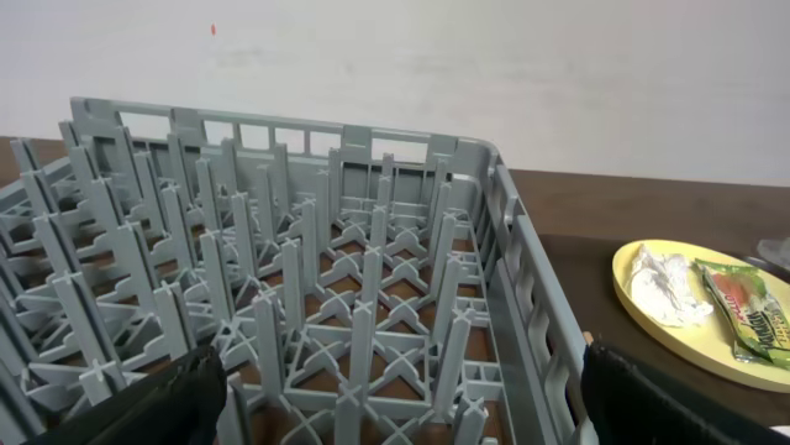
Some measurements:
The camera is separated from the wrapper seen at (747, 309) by 355 millimetres.
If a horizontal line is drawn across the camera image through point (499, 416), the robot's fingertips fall above it.
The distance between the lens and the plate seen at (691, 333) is 345 millimetres.
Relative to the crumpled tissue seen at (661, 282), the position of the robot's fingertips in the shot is lower.
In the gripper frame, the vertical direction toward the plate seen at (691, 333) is down.
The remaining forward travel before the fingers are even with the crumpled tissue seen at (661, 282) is 236 millimetres.
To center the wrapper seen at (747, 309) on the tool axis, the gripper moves 312 millimetres to the right and 153 millimetres down.
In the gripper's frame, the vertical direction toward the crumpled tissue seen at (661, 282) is down.
